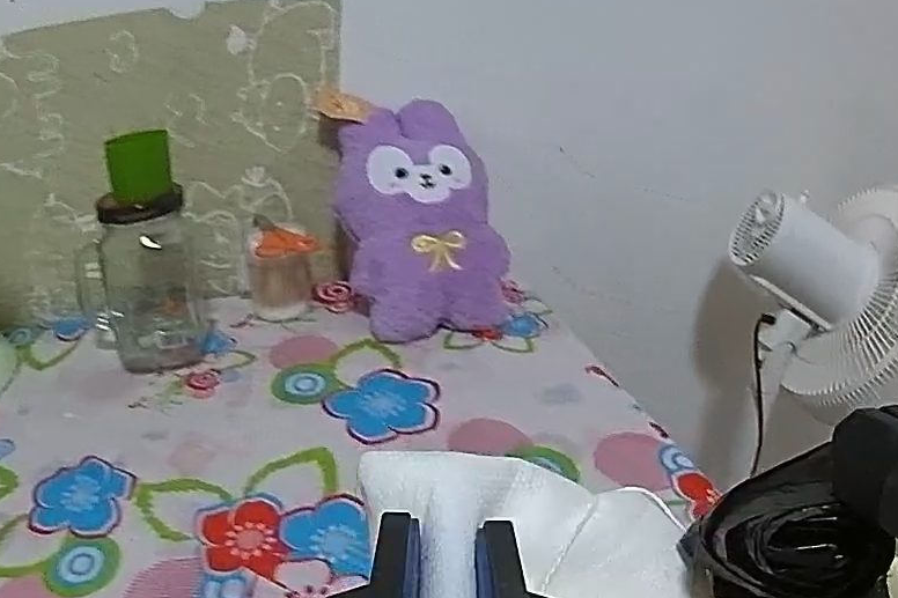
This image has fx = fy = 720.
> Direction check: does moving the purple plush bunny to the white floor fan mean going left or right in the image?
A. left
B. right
B
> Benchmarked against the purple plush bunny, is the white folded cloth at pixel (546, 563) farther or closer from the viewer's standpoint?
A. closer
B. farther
A
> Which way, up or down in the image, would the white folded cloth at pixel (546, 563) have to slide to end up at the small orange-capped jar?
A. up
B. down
A
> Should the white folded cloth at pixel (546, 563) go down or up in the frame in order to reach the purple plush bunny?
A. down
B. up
B
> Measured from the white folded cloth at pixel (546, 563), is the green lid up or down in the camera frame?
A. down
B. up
B
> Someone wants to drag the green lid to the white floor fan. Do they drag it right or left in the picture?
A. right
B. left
A
